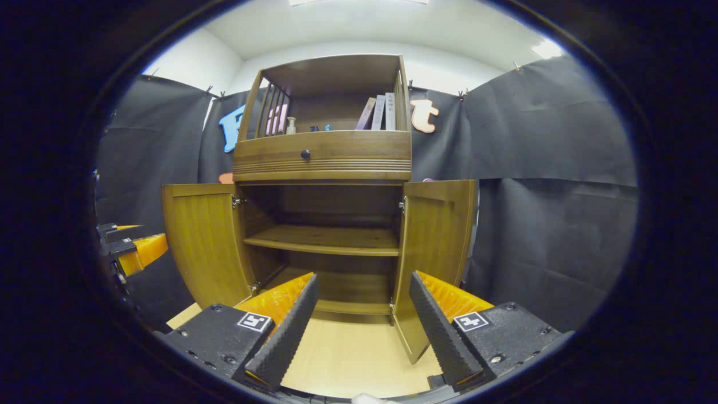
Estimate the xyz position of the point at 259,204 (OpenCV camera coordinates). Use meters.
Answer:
(-0.418, 0.008, 0.688)

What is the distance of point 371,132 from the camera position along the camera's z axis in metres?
0.469

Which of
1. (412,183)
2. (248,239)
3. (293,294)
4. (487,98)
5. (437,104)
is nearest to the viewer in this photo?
(293,294)

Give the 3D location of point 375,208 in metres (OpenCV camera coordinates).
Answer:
(0.084, 0.037, 0.906)

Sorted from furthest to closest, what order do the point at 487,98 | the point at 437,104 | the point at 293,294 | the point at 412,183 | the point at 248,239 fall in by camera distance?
1. the point at 437,104
2. the point at 487,98
3. the point at 248,239
4. the point at 412,183
5. the point at 293,294

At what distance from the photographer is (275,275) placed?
2.599 ft

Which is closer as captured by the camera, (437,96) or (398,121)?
(398,121)

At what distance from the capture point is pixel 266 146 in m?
0.487

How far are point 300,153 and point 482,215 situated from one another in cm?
111.9

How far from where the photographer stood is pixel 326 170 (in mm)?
483

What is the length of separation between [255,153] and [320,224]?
505 mm

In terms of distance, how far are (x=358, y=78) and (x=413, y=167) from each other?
2.148ft

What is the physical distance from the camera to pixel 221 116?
2.844 ft

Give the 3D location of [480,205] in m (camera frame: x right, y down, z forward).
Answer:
(0.803, 0.025, 1.016)

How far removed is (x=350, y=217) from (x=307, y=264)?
15.28 inches

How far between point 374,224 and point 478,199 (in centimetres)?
76.2

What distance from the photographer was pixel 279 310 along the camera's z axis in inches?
3.34

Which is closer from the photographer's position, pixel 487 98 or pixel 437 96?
pixel 487 98

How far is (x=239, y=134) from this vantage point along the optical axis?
0.511 meters

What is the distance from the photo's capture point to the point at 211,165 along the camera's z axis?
2.852ft

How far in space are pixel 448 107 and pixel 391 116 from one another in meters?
0.739

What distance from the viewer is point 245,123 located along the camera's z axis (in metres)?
0.521

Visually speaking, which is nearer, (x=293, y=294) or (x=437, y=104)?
(x=293, y=294)
